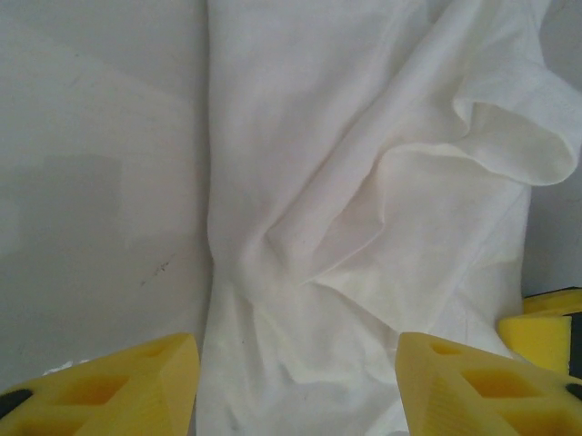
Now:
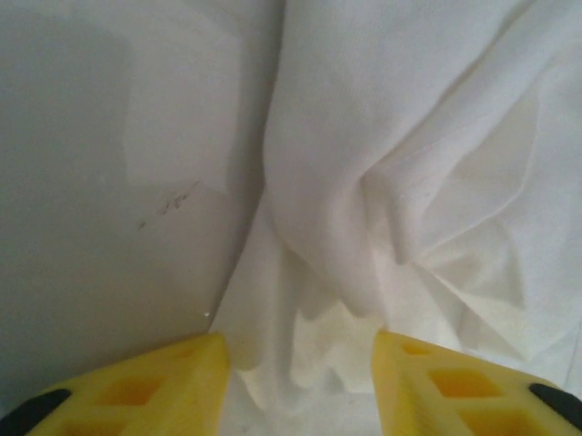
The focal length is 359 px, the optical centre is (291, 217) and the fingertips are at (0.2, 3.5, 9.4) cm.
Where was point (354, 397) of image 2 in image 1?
[304, 389]
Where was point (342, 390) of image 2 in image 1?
[293, 382]
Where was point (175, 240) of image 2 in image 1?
[164, 290]
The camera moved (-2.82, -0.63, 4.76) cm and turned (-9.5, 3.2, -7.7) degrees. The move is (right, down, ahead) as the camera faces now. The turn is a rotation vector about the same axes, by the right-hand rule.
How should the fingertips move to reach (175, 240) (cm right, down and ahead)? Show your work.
In image 1: (164, 290)
Lens distortion: small
With the camera's turn undone = (164, 290) rotated by (9.5, -3.2, 7.7) degrees = (138, 212)
Shift in x = 138 - 175 = -37 px
Pixels from centre = 138 - 291 = -153 px
Depth = (focal length * move right - pixels from centre * move ahead) / shift = (359 * (-2.82) - (-153) * 4.76) / (-37) = (-1012.38 - (-728.28)) / (-37) = -284.1 / (-37) = 7.7 cm
Right of the camera = (x - centre x) * depth / focal length = (175 - 291) * 7.7 / 359 = -2.5 cm
Down from the camera = (y - centre y) * depth / focal length = (240 - 217) * 7.7 / 359 = 0.5 cm
From the fingertips = (right, down, depth) - fingertips = (-2.5, 0.5, 7.7) - (0.2, 3.5, 9.4) = (-2.7, -3.0, -1.7) cm
Is that point where the fingertips would close? no
